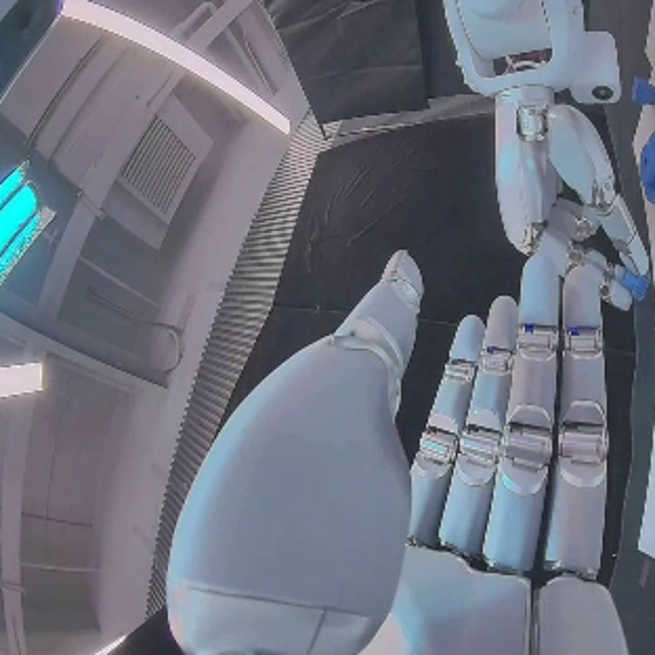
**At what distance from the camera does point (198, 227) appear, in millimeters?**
It's about 2051 millimeters away.

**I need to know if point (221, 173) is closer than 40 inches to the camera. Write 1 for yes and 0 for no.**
0

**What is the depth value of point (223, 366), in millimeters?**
Estimated at 1359 millimeters.

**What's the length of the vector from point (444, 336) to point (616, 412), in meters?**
Approximately 0.490 meters.

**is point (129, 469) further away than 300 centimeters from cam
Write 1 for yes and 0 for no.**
0

